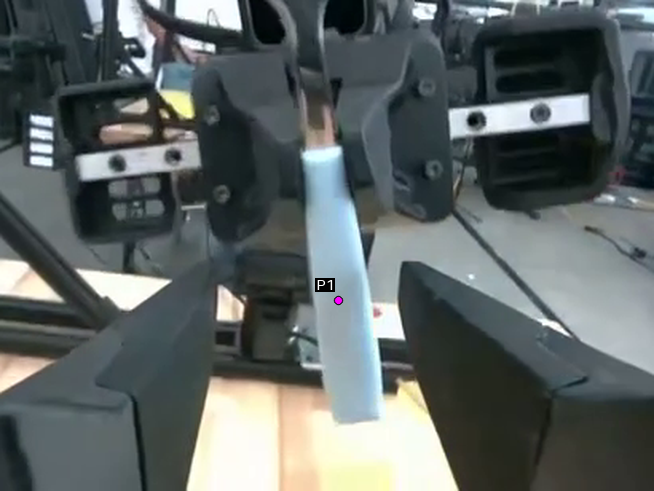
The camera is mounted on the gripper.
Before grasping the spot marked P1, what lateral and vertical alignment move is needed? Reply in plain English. Needs 0.4 cm to the right and 0.6 cm down to point at the spot marked P1.
